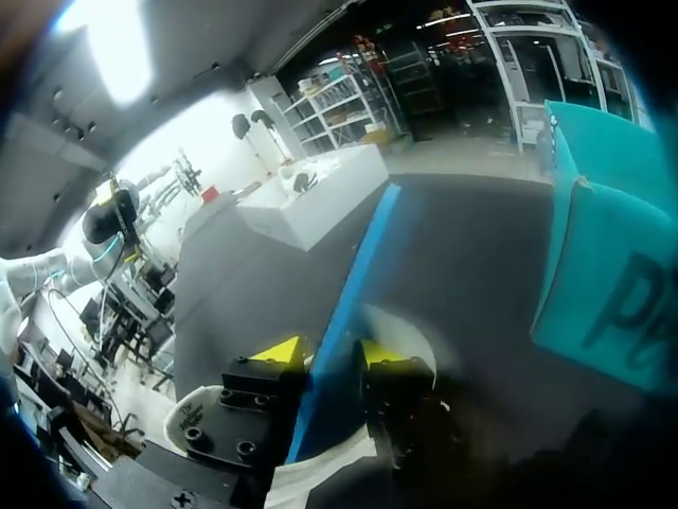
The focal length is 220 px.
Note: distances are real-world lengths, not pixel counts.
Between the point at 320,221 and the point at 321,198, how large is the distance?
0.145 ft

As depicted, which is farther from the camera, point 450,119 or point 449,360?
point 450,119

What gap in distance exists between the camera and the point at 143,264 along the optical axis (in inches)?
105.91

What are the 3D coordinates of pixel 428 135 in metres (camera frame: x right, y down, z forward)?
(1.640, -2.071, 3.152)

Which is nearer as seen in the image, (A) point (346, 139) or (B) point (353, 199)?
(B) point (353, 199)

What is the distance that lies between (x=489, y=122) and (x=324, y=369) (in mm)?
4188

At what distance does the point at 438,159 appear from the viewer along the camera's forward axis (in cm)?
230.3

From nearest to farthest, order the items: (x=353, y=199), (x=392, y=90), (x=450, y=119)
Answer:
(x=353, y=199) → (x=392, y=90) → (x=450, y=119)

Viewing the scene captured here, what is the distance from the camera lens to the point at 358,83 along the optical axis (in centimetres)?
252.6

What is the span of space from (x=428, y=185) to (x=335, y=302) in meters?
0.307

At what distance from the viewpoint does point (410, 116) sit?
3.376m

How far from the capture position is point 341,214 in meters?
0.464

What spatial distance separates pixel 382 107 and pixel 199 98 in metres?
3.648

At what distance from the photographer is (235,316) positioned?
387 mm

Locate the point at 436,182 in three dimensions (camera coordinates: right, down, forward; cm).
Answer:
(21.4, -15.1, 40.5)

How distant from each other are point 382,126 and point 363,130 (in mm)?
467

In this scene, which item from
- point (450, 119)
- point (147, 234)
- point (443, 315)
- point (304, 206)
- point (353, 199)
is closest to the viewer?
point (443, 315)

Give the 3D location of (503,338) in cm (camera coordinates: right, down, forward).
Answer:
(15.9, 7.6, 15.2)

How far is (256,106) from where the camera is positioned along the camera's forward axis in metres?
3.920

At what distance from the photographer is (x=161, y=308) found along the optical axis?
6.028 ft

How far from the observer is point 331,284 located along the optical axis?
0.330 metres

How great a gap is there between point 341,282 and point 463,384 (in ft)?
0.714
